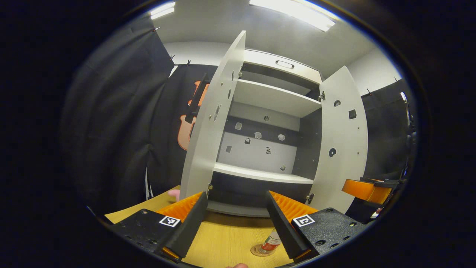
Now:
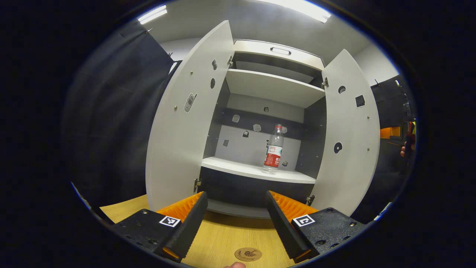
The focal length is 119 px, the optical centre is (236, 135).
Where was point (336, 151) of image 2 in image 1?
[330, 155]
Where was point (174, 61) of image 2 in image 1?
[175, 65]
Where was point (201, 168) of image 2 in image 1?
[213, 172]
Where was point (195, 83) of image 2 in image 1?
[221, 93]
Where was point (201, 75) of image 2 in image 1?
[225, 86]
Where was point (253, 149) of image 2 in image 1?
[254, 155]
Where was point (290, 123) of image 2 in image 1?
[287, 131]
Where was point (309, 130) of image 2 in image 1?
[305, 138]
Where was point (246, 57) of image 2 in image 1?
[253, 68]
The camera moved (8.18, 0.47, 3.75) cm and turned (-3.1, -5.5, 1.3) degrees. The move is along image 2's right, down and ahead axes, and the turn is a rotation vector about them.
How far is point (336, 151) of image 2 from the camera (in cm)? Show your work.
Same point in image 1: (330, 155)
Lens distortion: too large to triangulate
Depth: about 29.6 cm
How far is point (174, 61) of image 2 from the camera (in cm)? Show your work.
Same point in image 1: (175, 65)
Lens distortion: too large to triangulate
Depth: about 94.1 cm
